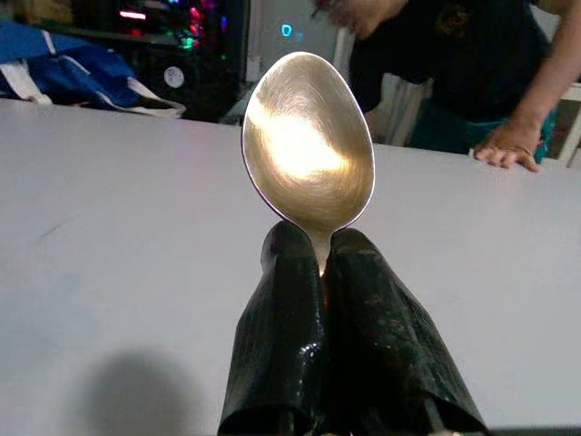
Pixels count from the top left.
Would you mind estimating how wide the gold spoon at (309,150) is in centimetres? Roughly is fine.

5

What distance is the gold spoon at (309,150) from the camera at in centimetres? Roughly is fine.

12

